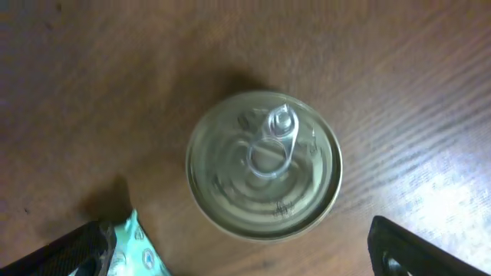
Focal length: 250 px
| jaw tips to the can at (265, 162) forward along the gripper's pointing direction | 1.4in |
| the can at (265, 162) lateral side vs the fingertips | right |
